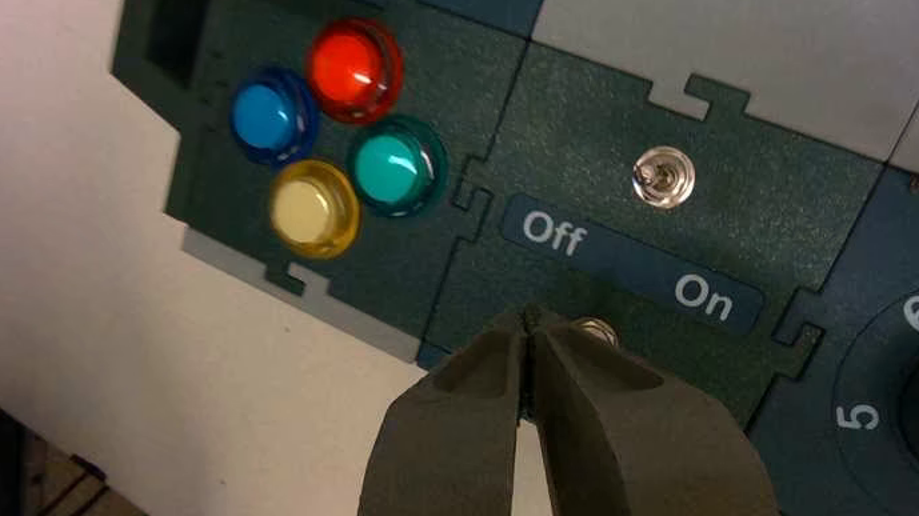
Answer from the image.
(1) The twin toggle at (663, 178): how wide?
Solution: about 1.7 cm
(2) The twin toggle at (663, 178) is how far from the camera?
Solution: about 15.8 cm
